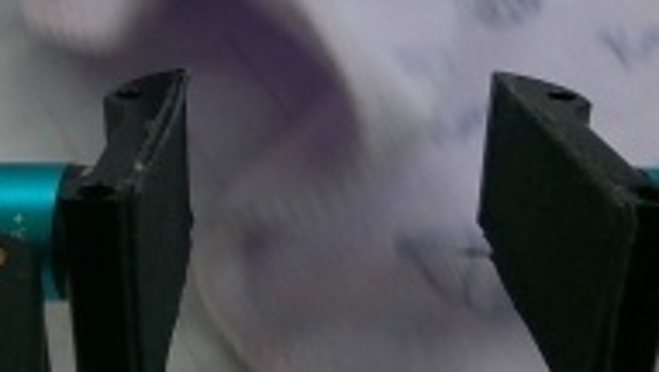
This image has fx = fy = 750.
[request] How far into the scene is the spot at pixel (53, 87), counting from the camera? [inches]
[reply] Roughly 5.4in.
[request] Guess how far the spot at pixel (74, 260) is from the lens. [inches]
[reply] Depth: 2.8in.
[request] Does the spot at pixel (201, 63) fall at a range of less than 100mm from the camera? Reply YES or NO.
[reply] NO.
